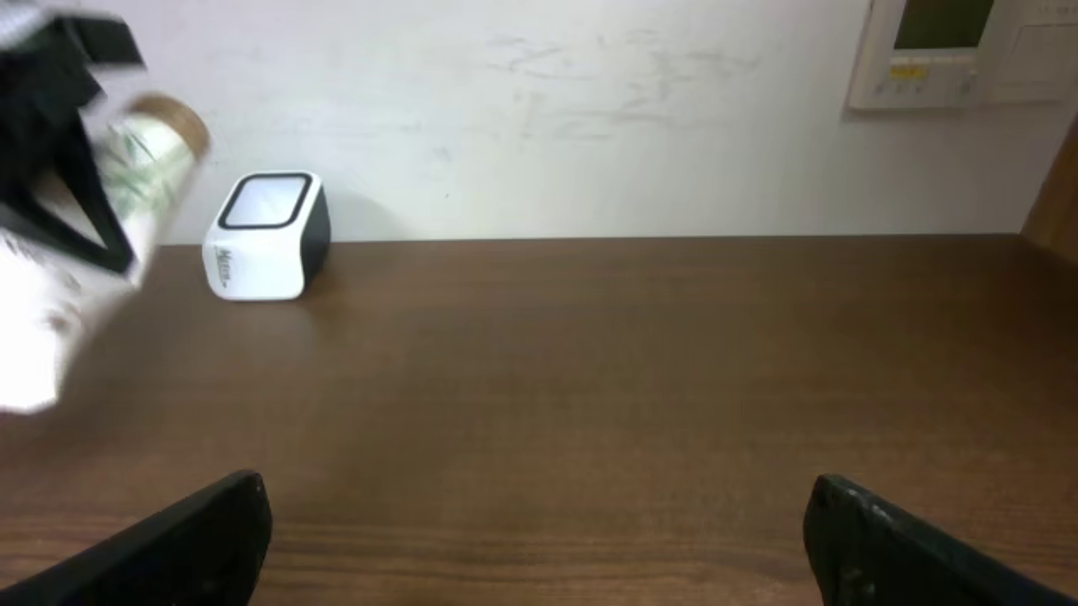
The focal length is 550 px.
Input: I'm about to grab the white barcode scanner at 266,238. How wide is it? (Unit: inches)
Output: Approximately 4.5 in.
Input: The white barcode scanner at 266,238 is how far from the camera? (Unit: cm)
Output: Approximately 49.1 cm.
